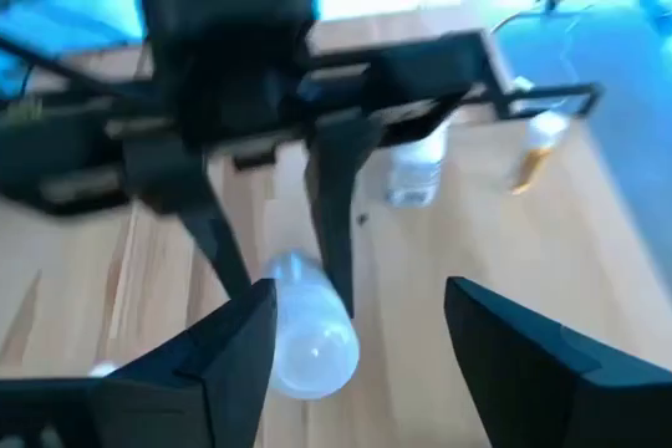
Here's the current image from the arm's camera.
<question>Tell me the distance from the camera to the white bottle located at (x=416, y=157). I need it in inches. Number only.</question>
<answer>10.6</answer>
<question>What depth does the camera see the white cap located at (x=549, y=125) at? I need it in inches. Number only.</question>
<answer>10.2</answer>
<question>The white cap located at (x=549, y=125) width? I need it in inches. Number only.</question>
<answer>0.9</answer>
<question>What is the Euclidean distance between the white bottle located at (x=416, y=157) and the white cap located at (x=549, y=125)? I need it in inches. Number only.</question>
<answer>3.4</answer>
